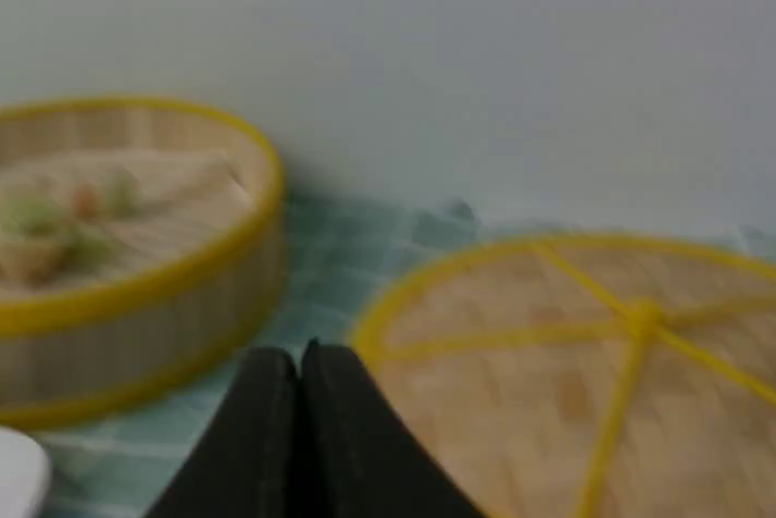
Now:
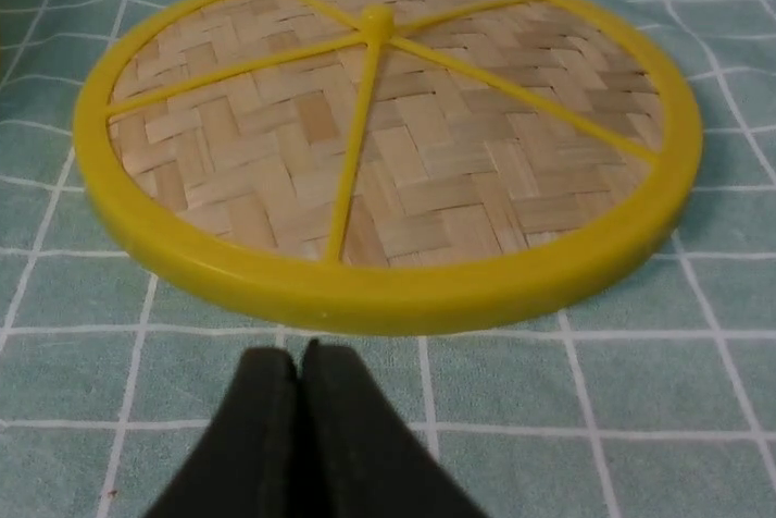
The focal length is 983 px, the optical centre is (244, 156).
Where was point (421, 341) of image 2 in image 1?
out of view
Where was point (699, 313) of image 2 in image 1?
out of view
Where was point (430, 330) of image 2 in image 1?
out of view
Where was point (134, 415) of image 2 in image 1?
out of view
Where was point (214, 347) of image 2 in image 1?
out of view
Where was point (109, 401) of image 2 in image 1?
out of view
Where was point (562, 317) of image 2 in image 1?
out of view
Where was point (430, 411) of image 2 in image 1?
out of view
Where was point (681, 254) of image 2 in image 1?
out of view
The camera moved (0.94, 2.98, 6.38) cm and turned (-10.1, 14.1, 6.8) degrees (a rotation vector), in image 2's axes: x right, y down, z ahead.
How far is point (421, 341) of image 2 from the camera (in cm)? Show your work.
Match in image 1: out of view, so can't triangulate
Estimated depth ≈ 32.4 cm
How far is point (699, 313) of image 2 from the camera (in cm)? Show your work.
Match in image 1: out of view, so can't triangulate
Estimated depth ≈ 33.0 cm
